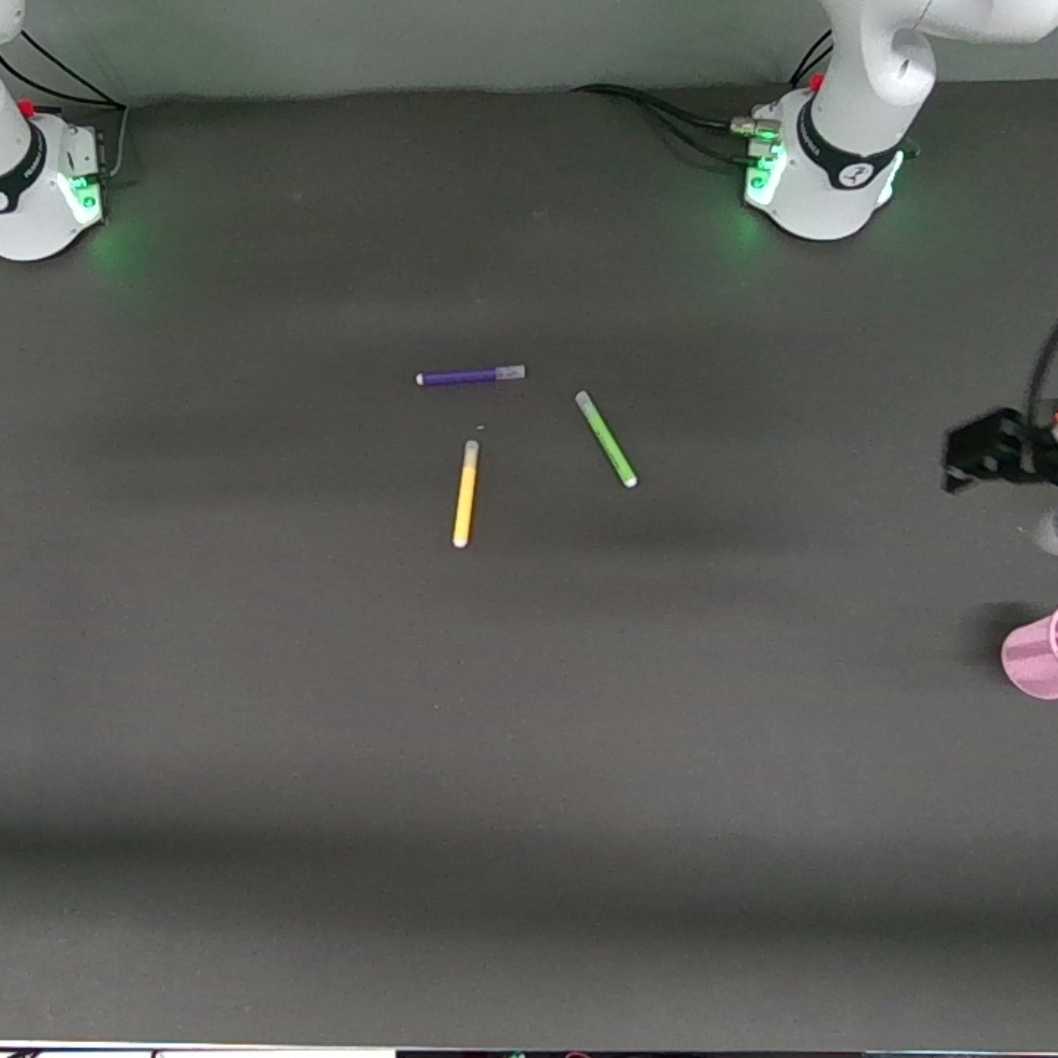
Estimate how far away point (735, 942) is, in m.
0.94
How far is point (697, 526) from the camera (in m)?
1.10
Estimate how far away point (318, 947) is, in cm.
96.2
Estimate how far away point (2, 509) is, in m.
1.14
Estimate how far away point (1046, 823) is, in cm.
96.9
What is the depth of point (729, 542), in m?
1.09
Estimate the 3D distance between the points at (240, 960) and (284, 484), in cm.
51.9
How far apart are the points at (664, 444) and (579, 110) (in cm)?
50.8
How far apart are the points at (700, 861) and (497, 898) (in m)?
0.21
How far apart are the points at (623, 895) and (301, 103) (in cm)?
109.4
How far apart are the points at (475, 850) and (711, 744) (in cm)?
27.3
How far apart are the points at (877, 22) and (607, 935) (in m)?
0.95
